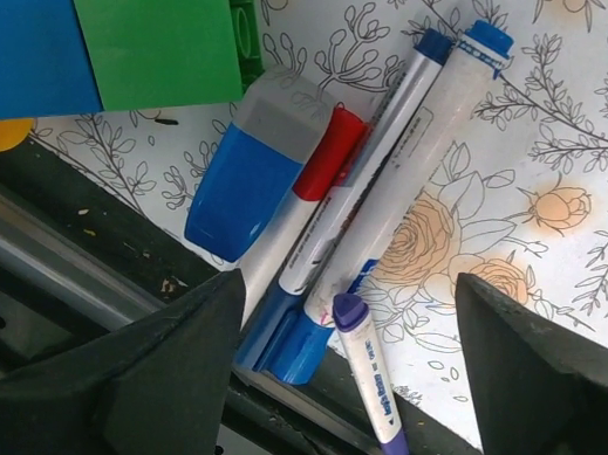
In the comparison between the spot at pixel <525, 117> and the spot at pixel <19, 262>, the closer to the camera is the spot at pixel <525, 117>.
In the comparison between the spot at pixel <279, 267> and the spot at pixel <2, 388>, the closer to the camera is the spot at pixel <2, 388>.
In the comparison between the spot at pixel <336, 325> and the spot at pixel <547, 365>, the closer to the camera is the spot at pixel <547, 365>.
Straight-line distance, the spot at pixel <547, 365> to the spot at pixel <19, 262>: 19 cm.
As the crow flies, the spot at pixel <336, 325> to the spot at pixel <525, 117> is 9 cm.
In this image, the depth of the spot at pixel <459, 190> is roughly 17 cm.
